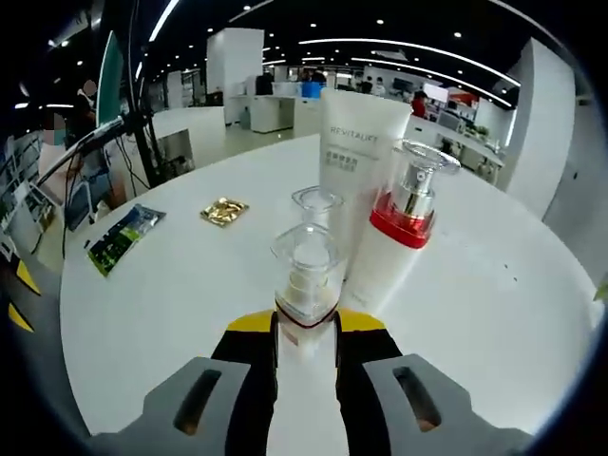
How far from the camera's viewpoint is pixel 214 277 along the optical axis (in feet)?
0.686

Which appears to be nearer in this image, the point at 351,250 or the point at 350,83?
the point at 351,250

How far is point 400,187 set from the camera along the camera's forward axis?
3.88 inches

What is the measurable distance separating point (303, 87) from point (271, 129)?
113.7 cm

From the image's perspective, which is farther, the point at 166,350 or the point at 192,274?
the point at 192,274

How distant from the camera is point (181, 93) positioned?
351.8 cm

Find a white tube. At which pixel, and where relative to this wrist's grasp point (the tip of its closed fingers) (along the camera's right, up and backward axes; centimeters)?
(359,161), offset (2.2, 9.4, 1.1)

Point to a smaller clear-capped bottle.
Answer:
(317, 208)

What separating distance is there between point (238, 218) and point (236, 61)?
452.8 centimetres

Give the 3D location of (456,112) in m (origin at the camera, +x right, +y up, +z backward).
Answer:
(2.953, 2.187, -2.641)

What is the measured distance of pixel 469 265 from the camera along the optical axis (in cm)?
23.5

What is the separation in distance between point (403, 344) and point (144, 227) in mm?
396

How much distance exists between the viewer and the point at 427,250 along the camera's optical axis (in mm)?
261

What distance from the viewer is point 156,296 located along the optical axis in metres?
0.175

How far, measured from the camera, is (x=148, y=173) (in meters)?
0.503

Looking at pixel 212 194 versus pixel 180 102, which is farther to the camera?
pixel 180 102

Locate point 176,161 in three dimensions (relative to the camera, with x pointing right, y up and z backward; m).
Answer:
(-1.388, 0.679, -1.760)

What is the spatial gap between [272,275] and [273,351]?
0.152 meters

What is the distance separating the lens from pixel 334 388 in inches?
4.98
